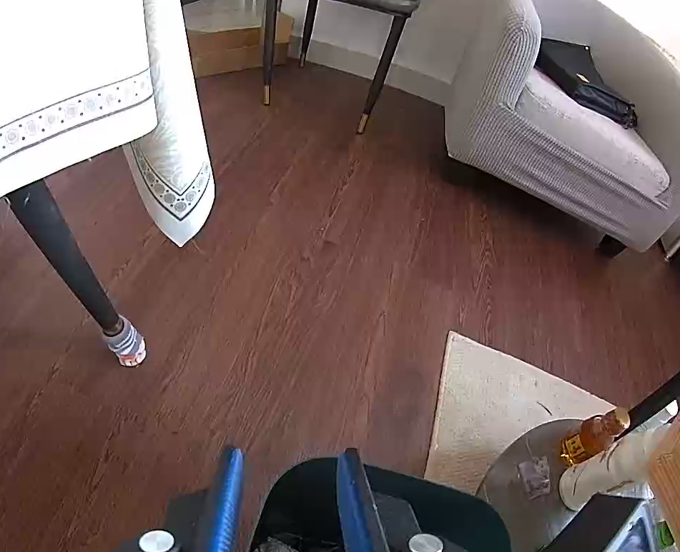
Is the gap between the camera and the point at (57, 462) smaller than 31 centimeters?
no
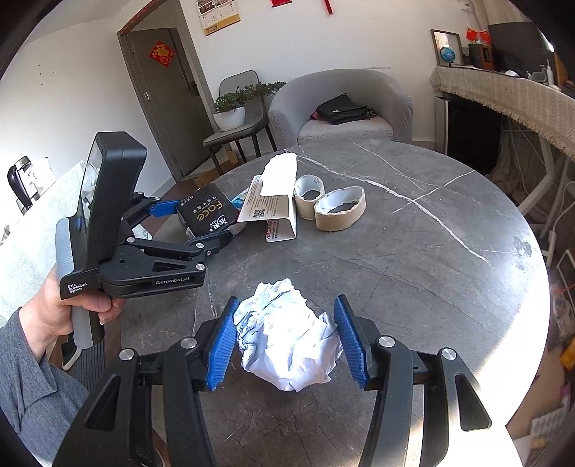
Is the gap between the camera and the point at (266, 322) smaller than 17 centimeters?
yes
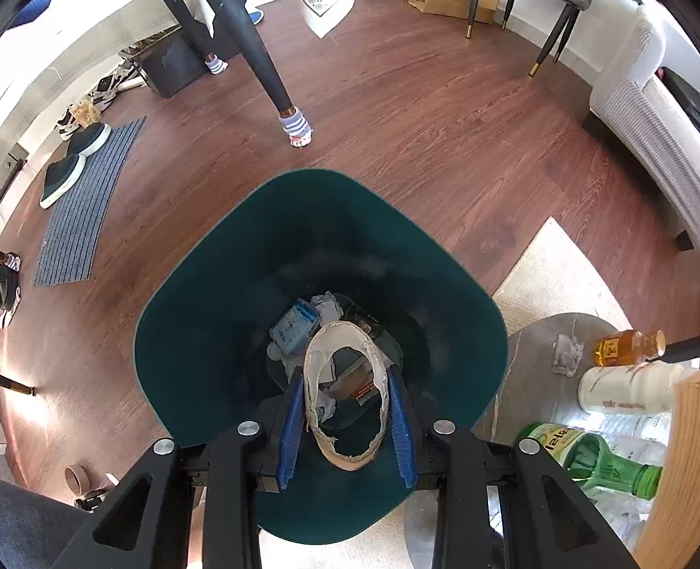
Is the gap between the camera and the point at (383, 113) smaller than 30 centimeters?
no
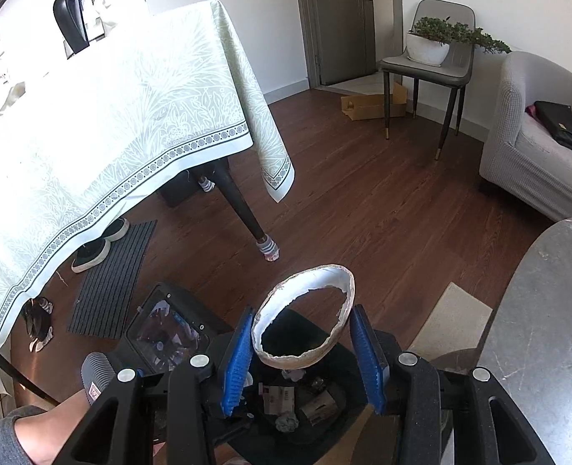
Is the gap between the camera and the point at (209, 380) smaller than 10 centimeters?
yes
